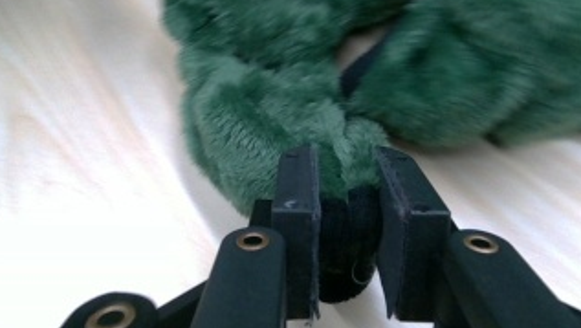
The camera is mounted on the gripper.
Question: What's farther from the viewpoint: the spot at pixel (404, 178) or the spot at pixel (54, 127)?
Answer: the spot at pixel (54, 127)

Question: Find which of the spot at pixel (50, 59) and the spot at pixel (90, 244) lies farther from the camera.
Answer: the spot at pixel (50, 59)

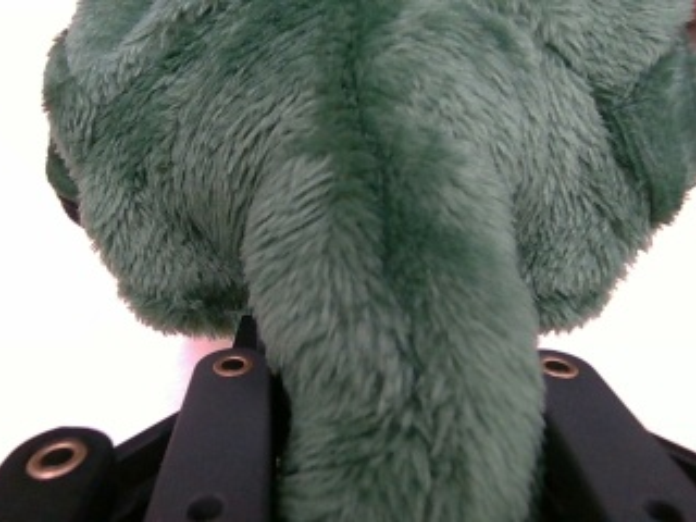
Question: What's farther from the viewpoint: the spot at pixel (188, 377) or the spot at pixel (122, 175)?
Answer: the spot at pixel (188, 377)

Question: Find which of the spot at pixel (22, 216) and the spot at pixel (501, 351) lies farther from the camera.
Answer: the spot at pixel (22, 216)

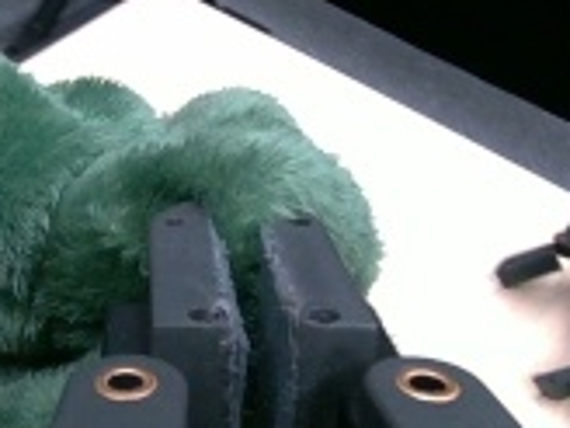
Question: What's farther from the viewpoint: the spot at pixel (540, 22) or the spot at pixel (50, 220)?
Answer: the spot at pixel (540, 22)

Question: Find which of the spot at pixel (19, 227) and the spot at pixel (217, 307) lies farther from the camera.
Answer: the spot at pixel (19, 227)

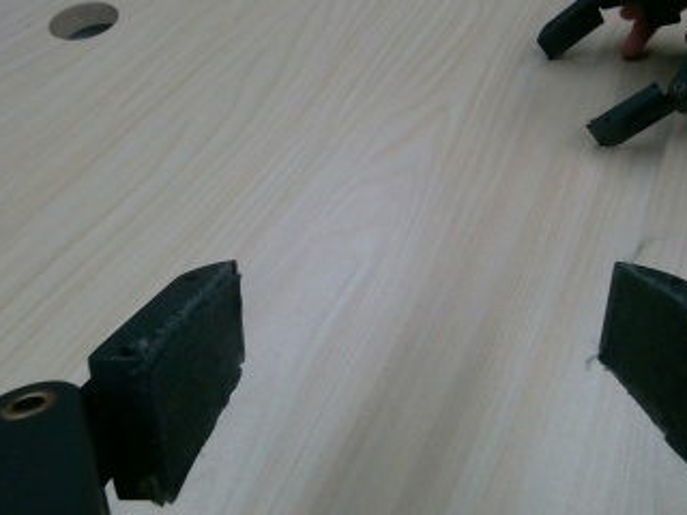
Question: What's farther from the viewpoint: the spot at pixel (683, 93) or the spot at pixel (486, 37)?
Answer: the spot at pixel (486, 37)

